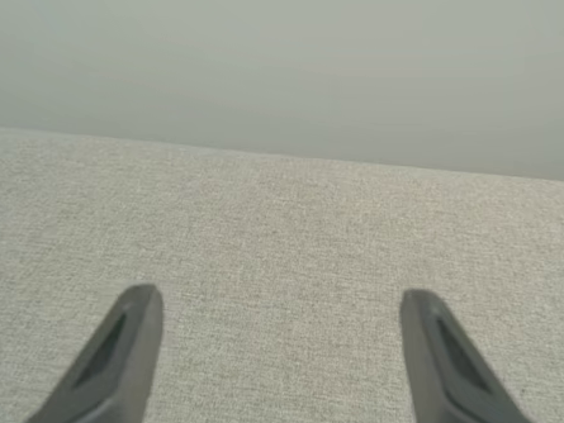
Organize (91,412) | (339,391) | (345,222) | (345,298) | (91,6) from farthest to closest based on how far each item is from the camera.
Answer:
(91,6), (345,222), (345,298), (339,391), (91,412)

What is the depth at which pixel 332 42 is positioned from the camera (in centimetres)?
60.7

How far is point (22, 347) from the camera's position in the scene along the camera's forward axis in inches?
10.74

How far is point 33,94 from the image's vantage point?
709 mm

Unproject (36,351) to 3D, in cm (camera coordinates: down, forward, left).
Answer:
(6.3, 27.1, 11.1)

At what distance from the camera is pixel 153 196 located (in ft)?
1.28

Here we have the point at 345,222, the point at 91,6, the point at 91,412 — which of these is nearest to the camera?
the point at 91,412

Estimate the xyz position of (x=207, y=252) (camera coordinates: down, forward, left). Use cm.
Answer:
(2.3, 34.1, 4.2)

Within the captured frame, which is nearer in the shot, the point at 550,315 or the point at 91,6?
the point at 550,315

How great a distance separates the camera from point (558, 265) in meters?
0.36

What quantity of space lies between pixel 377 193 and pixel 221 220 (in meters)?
0.11

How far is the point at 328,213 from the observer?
1.271ft

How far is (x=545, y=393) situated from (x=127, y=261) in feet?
0.70

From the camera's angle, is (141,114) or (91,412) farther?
(141,114)

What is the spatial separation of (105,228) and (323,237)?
12.6cm

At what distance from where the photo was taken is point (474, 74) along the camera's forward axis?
59.8cm

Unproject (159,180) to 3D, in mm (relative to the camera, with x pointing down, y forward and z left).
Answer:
(-20, 410, 82)

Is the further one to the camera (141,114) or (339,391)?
(141,114)

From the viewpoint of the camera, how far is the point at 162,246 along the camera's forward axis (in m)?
0.34

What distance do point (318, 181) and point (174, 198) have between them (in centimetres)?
10.2

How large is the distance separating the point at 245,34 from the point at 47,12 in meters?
0.21

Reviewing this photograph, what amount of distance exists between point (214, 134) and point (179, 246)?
363 mm

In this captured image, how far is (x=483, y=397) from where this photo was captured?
8.1 cm
